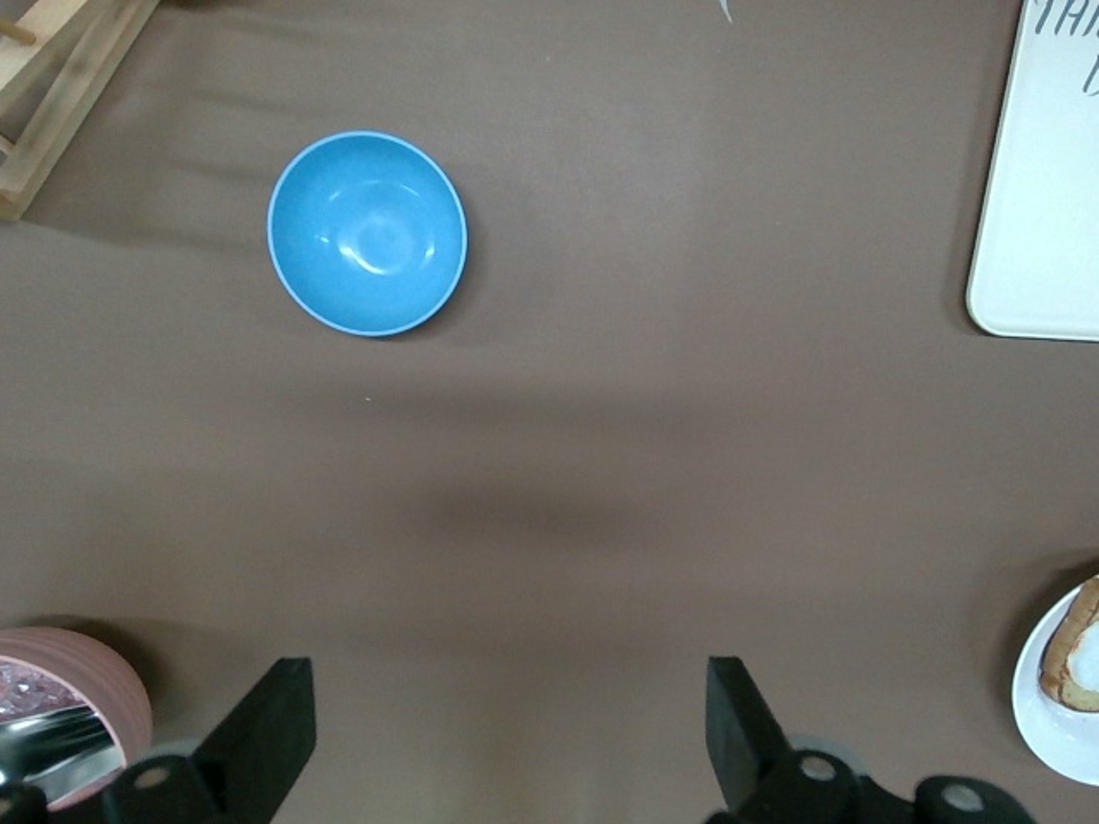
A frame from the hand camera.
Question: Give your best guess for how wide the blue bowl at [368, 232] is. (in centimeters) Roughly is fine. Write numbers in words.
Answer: fourteen centimetres

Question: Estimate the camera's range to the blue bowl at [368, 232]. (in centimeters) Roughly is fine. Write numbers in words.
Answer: forty-nine centimetres

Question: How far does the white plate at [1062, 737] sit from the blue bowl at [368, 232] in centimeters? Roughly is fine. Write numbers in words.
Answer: seventy-four centimetres

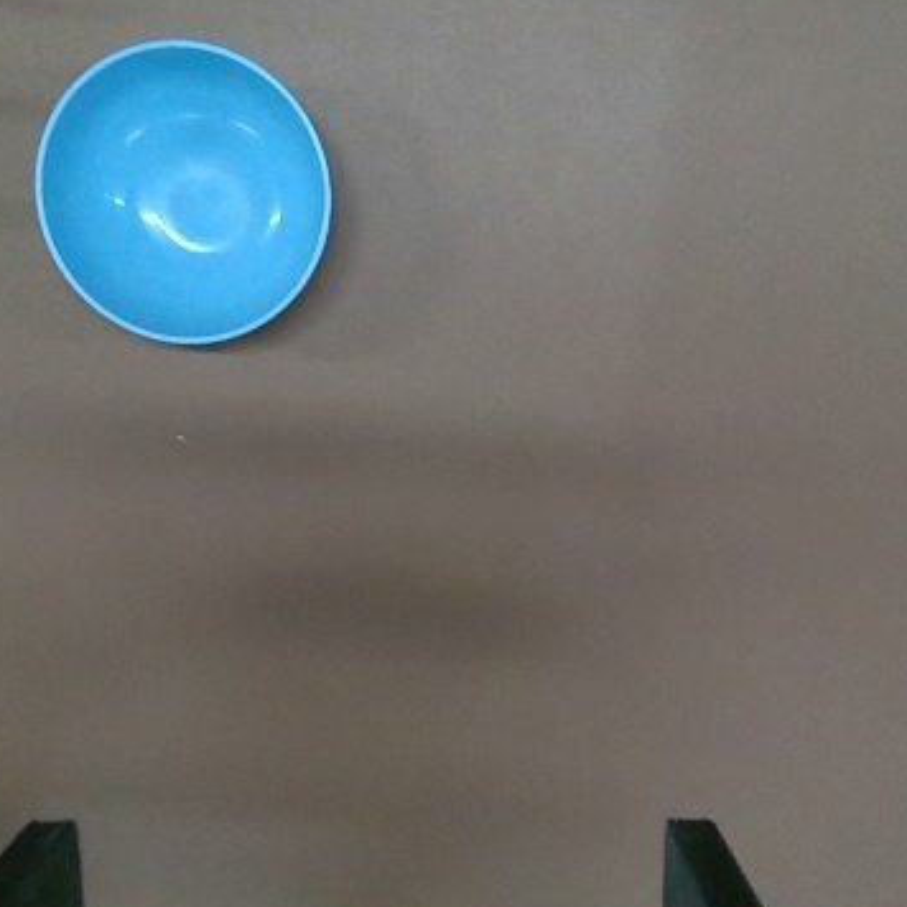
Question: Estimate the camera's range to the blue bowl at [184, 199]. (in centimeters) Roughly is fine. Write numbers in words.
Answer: forty-nine centimetres

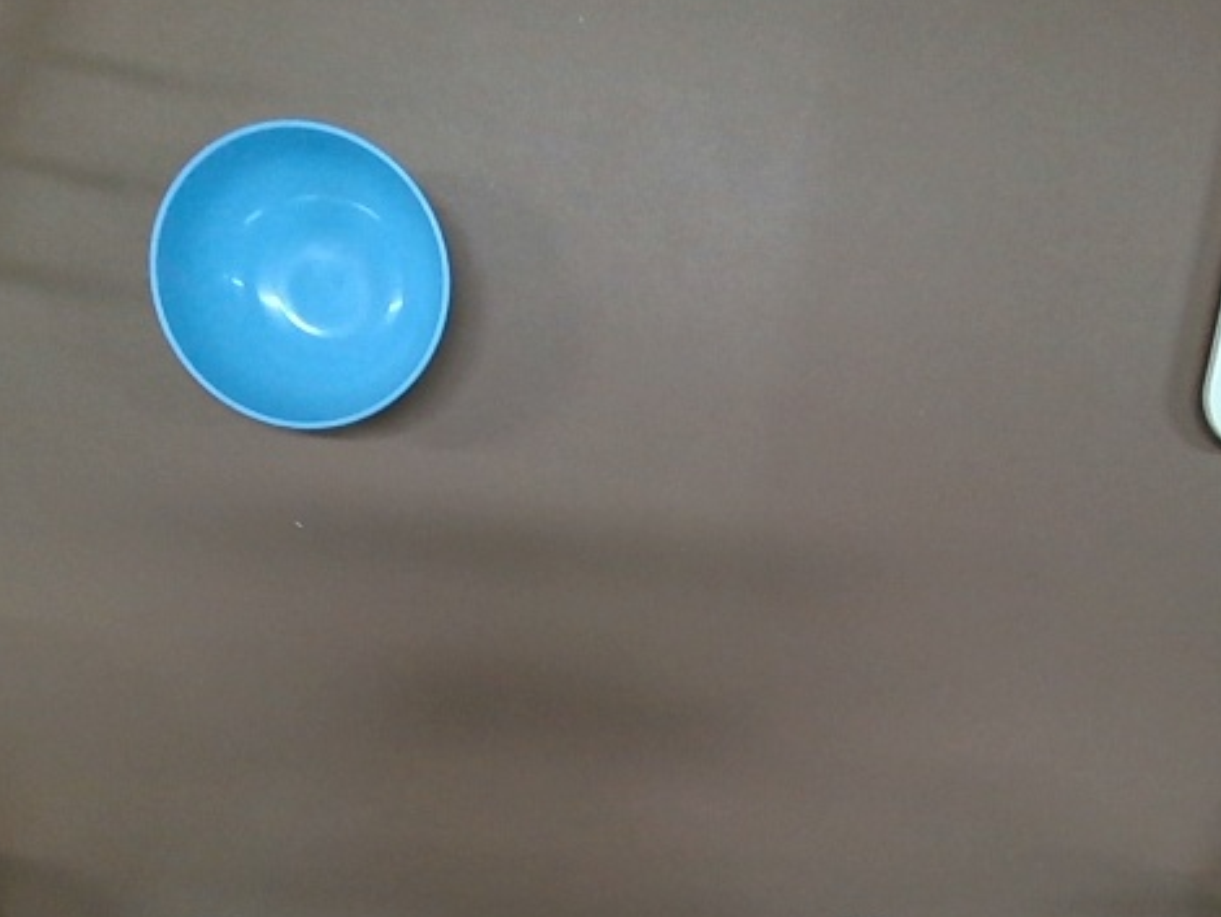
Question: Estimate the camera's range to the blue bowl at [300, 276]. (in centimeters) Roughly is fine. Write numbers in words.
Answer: forty-nine centimetres

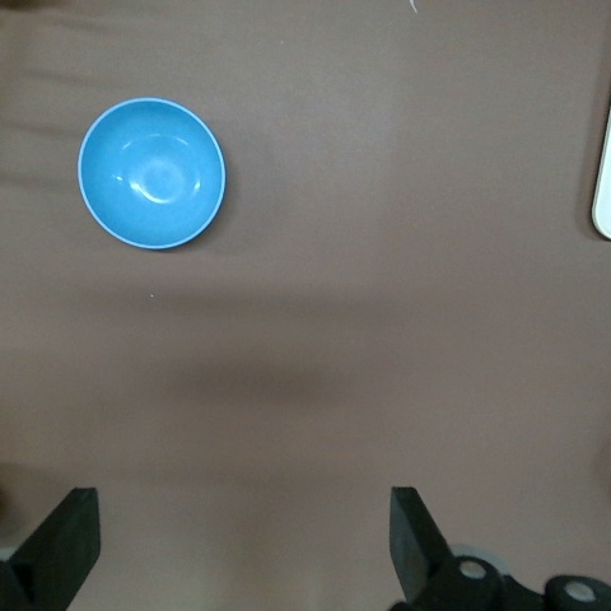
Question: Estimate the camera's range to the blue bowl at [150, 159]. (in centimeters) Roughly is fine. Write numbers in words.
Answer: forty-nine centimetres

